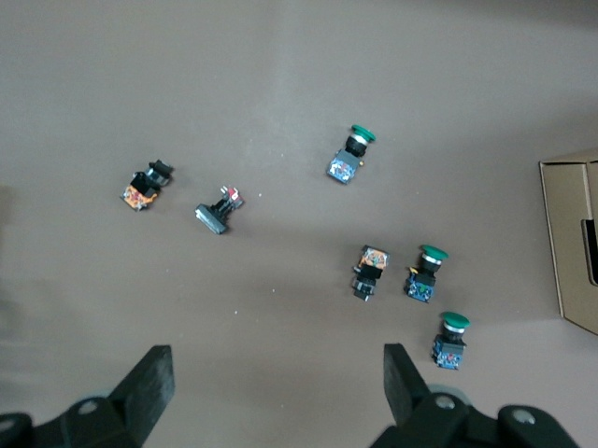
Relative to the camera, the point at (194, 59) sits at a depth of 20.2 inches.
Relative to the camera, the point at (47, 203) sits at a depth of 21.2 inches.
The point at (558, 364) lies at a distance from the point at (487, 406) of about 5.1 inches.
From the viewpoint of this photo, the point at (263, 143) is 20.7 inches away.
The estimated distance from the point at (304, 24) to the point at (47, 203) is 18.2 inches.
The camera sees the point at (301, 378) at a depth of 22.4 inches.
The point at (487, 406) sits 22.5 inches from the camera.
